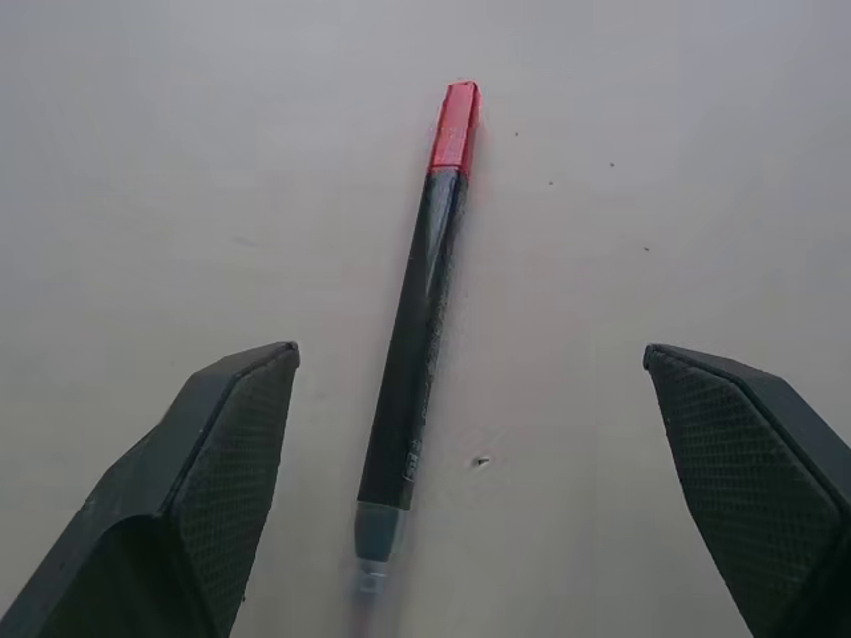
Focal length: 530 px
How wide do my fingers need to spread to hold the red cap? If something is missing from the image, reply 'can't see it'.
1.0 centimetres
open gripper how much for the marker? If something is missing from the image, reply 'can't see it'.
1.0 centimetres
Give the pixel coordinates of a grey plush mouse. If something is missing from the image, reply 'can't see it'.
can't see it
